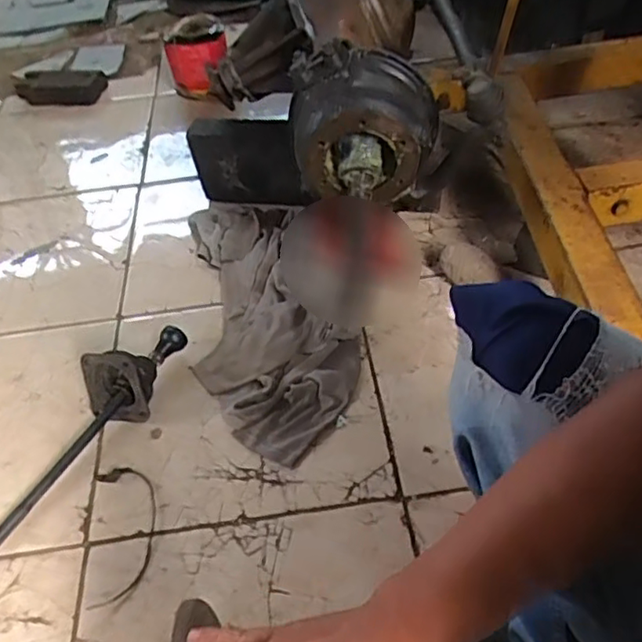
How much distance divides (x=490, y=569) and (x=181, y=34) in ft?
4.377

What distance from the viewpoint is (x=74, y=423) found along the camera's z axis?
89.9 cm

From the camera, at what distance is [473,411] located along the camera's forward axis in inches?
17.35

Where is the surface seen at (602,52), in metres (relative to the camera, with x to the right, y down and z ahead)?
(0.455, -0.434, 1.005)

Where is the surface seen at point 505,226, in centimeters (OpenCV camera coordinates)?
(32.7, -16.7, 110.2)

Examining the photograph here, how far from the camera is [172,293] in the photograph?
3.574 ft

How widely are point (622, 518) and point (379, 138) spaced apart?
1.720ft

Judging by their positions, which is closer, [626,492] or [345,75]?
[626,492]

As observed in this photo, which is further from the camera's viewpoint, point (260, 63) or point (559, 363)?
point (260, 63)

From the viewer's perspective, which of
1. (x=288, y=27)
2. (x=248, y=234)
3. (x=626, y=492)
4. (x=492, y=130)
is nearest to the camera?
(x=626, y=492)

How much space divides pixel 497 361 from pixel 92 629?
57.5cm

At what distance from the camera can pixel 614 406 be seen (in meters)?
0.344

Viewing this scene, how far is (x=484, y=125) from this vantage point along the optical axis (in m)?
0.699

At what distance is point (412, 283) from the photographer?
3.400ft

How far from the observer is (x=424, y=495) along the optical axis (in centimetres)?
79.0

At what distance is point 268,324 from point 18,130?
88.2cm

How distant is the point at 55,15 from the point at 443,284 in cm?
144.3

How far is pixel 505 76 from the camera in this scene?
1.055 metres

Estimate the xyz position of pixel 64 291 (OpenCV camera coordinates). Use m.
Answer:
(-0.445, -0.050, 1.088)

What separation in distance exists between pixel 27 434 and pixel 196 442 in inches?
9.57

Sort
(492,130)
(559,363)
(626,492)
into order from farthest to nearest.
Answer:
(492,130)
(559,363)
(626,492)

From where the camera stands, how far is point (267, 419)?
0.877 m

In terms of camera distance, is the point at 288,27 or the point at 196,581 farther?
the point at 288,27
